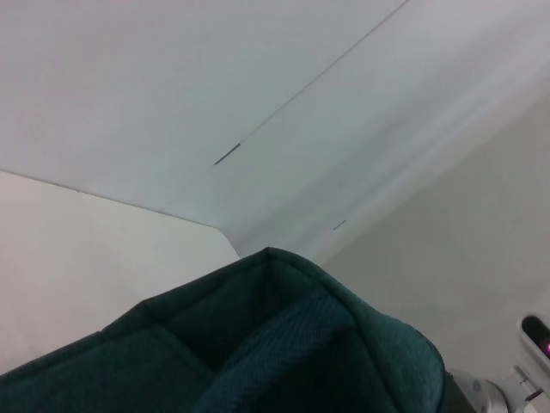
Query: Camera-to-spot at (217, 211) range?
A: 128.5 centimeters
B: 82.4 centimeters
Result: B: 82.4 centimeters
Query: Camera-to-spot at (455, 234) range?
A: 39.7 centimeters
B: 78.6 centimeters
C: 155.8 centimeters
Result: C: 155.8 centimeters
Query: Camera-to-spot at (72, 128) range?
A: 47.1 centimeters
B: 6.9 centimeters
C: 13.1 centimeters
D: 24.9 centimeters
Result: A: 47.1 centimeters
